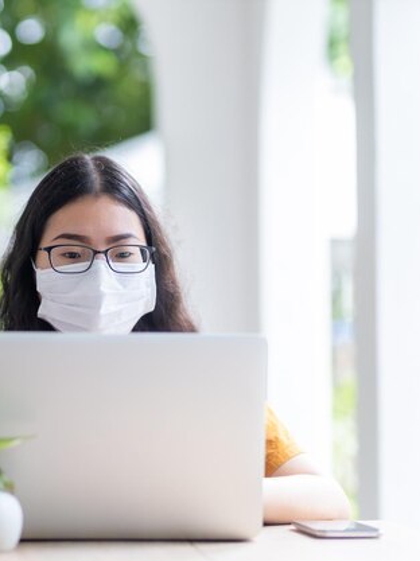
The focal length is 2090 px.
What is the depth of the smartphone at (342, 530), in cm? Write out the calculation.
Opposite edges: (295, 529), (379, 529)
Real size across the line of sight ≈ 8.8 cm
Size in pixels = 379 − 295 = 84 px
Distance = focal length × real size ÷ size in pixels = 2090 × 8.8 ÷ 84 = 219.0 cm
